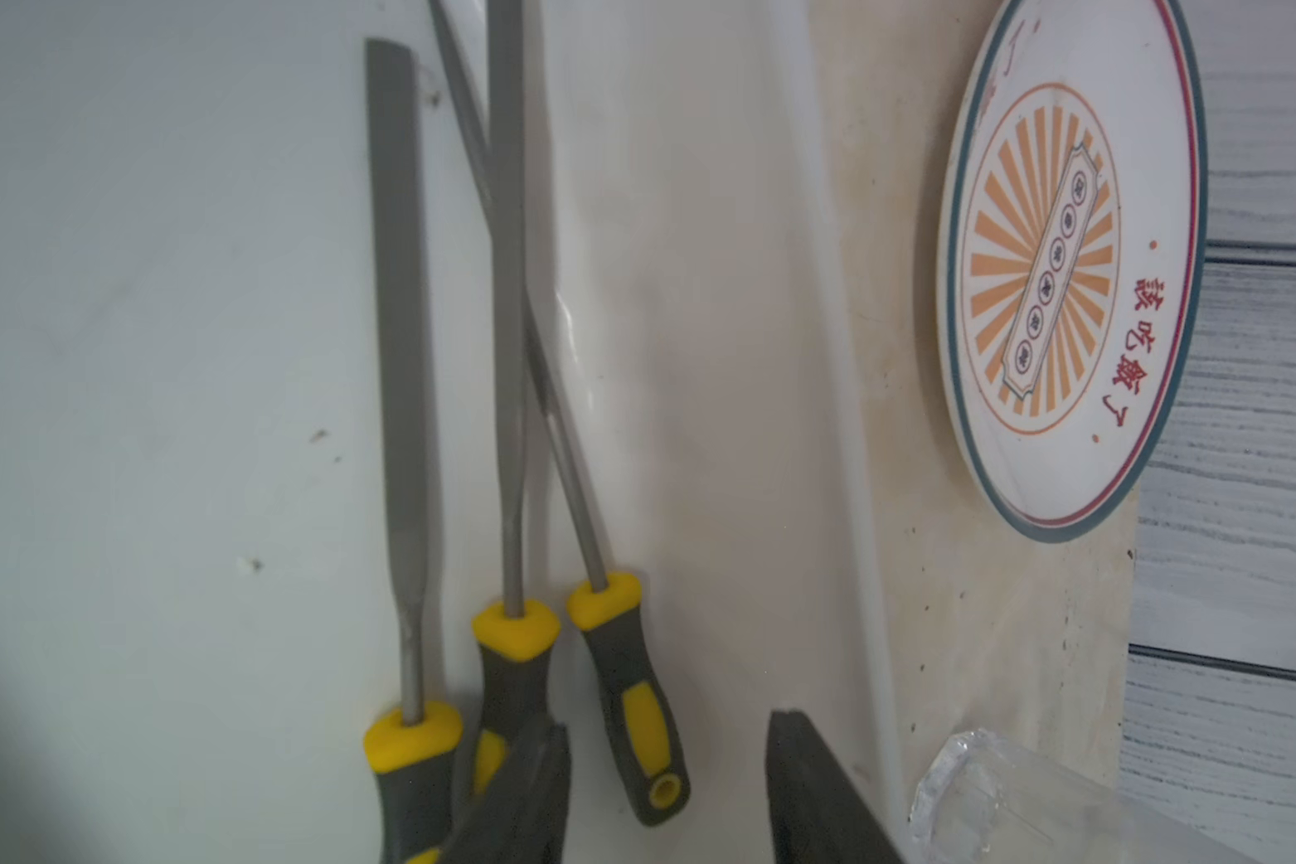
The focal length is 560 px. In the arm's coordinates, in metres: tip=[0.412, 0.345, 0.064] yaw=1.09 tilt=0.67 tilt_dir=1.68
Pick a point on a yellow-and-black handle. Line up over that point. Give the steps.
Yellow-and-black handle: at (642, 730)
Spot straight below the gripper: (602, 637)
Gap right in the picture ≈ 0.008 m
Gap up in the picture ≈ -0.020 m
Picture right, in the arm's axes = (cos(yaw), sin(yaw)) = (cos(1.09), sin(1.09)) = (0.462, 0.887)
Picture up, in the arm's axes = (-sin(yaw), cos(yaw)) = (-0.887, 0.462)
Move = gap right × picture right + gap up × picture up = 0.008 × (0.462, 0.887) + (-0.020) × (-0.887, 0.462) = (0.021, -0.002) m
New position = tip + move = (0.412, 0.345) + (0.021, -0.002) = (0.433, 0.343) m
Distance to move = √(0.021² + (-0.002)²) = 0.021 m
Already lined up (within 0.02 m)? 0.021 ≥ 0.02, so no
